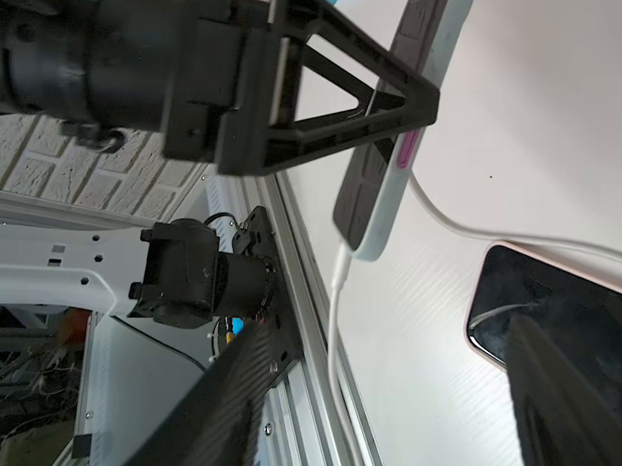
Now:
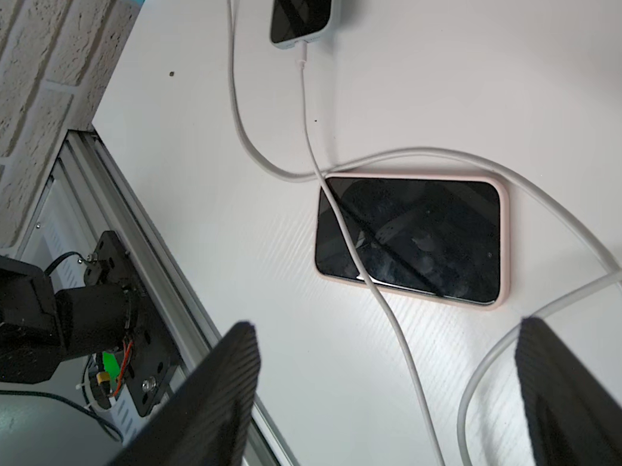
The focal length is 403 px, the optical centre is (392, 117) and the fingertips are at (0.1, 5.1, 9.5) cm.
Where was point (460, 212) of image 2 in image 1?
out of view
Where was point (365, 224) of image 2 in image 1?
[535, 312]
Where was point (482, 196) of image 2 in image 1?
out of view
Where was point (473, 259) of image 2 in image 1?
out of view
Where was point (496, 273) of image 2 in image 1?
out of view
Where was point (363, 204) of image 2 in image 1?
[537, 290]
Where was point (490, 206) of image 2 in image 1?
out of view
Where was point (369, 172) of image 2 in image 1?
[549, 257]
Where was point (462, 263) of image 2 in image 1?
out of view
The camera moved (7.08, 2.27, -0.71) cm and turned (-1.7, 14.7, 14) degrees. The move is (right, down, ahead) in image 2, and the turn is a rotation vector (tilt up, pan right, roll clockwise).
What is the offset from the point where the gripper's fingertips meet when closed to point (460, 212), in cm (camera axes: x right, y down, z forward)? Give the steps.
Match in image 1: out of view, so can't triangulate
Depth ≈ 26.5 cm
Right of the camera ≈ 4.5 cm
Down from the camera ≈ 5.8 cm
From the fingertips = (right, down, depth) − fingertips = (4.5, 5.8, 26.5) − (0.1, 5.1, 9.5) = (4.4, 0.7, 17.0) cm
Between the fingers? no
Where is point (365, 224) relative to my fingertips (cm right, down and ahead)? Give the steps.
Match in image 1: (535, 312)
Lens distortion: small
With the camera's turn undone = (535, 312) rotated by (1.7, -14.7, -14) degrees = (463, 260)
Disparity in x = 463 − 365 = 98 px
Pixels from centre = 463 − 392 = 71 px
Depth = (focal length × move right − pixels from centre × move ahead) / disparity = (403 × 7.08 − 71 × (-0.71)) / 98 = (2853.24 − (-50.41)) / 98 = 2903.65 / 98 = 29.6 cm
Right of the camera ≈ -2.0 cm
Down from the camera ≈ 7.4 cm
From the fingertips = (right, down, depth) − fingertips = (-2.0, 7.4, 29.6) − (0.1, 5.1, 9.5) = (-2.1, 2.3, 20.1) cm
Between the fingers? no
